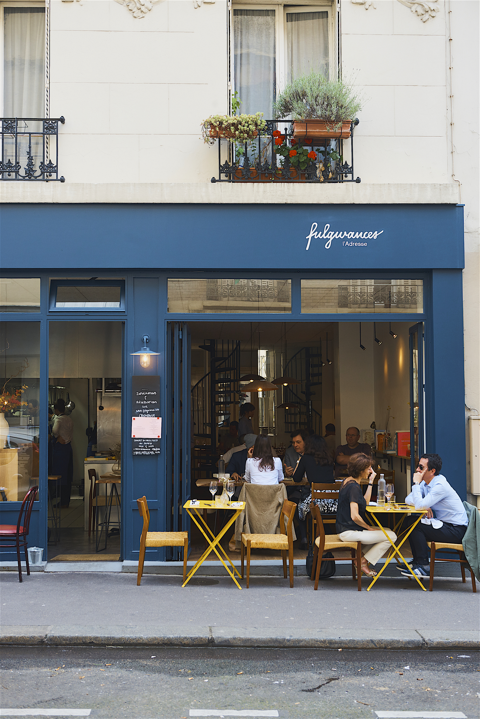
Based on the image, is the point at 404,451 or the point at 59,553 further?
the point at 404,451

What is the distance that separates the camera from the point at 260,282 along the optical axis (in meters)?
7.54

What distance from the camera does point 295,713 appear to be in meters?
3.91

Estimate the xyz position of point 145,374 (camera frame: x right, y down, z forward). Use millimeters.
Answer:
(-1109, 178, 7328)

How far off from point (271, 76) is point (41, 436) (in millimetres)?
5276

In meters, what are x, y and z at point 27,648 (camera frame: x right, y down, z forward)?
(-1.69, 2.30, 4.99)

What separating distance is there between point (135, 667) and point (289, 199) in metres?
5.15

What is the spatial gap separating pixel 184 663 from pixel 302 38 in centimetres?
722

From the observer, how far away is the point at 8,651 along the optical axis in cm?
490

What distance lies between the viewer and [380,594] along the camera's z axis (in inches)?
249

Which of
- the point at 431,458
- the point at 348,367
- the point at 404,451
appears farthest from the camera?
the point at 348,367

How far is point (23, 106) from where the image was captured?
775 centimetres

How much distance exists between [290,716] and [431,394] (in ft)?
14.7

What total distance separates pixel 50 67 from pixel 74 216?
74.1 inches

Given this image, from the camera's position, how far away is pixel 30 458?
7.52m

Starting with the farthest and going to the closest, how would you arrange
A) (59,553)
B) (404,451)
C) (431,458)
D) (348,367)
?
(348,367), (404,451), (59,553), (431,458)

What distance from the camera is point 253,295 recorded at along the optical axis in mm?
7531

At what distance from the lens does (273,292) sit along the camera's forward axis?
24.8ft

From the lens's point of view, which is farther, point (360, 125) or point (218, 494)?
point (218, 494)

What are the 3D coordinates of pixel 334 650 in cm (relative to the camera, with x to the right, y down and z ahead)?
(76, 233, 502)

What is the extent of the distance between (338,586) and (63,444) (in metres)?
6.41

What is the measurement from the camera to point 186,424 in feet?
25.5

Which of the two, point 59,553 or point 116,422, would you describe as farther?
point 116,422
